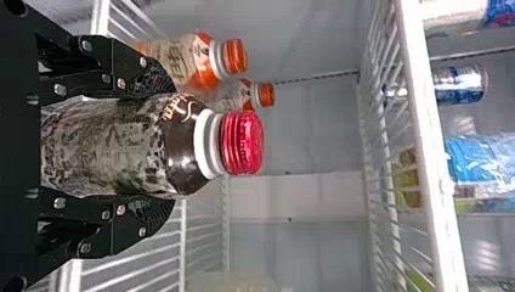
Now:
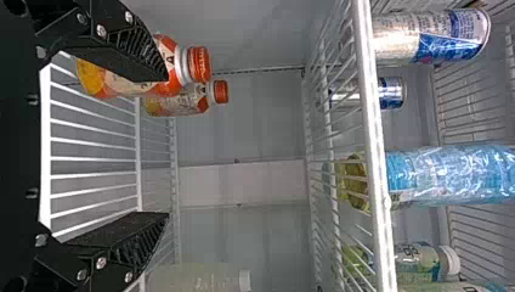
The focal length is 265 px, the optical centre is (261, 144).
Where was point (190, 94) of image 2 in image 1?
[234, 97]
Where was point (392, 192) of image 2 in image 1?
[462, 185]
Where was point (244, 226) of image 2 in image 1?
[295, 244]
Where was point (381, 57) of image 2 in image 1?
[438, 23]
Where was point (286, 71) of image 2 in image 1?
[339, 77]
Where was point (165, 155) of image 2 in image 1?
hidden
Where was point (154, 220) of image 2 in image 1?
hidden
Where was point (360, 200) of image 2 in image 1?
[415, 194]
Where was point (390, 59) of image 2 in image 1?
[450, 23]
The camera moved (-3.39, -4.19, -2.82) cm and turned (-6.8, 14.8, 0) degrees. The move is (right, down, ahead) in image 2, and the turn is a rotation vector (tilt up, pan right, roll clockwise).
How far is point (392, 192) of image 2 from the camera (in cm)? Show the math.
In image 1: (462, 185)
Lens distortion: small
Without the rotation = (462, 185) rotated by (6.8, -14.8, 0) degrees = (369, 150)
Disparity in y = 150 - 192 = -42 px
Pixels from centre = 150 - 144 = 6 px
Depth = (focal length * move down - pixels from centre * move ahead) / disparity = (265 * (-4.19) - 6 * (-2.82)) / (-42) = (-1110.35 - (-16.92)) / (-42) = -1093.43 / (-42) = 26.0 cm
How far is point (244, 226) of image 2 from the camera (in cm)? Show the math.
In image 1: (295, 244)
Lens distortion: small
Without the rotation = (295, 244) rotated by (6.8, -14.8, 0) degrees = (226, 209)
Disparity in x = 226 - 244 = -18 px
Pixels from centre = 226 - 261 = -35 px
Depth = (focal length * move right - pixels from centre * move ahead) / disparity = (265 * (-3.39) - (-35) * (-2.82)) / (-18) = (-898.35 - 98.7) / (-18) = -997.05 / (-18) = 55.4 cm
